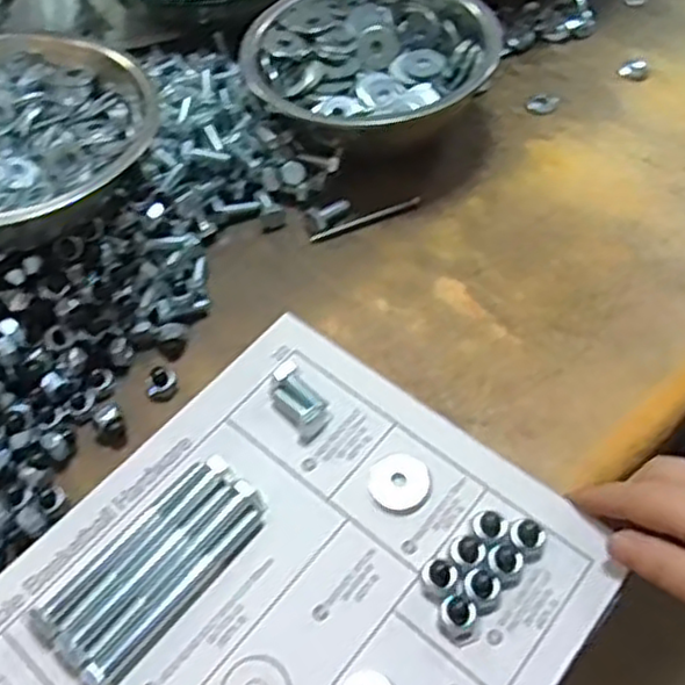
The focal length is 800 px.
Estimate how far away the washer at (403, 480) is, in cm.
40.4
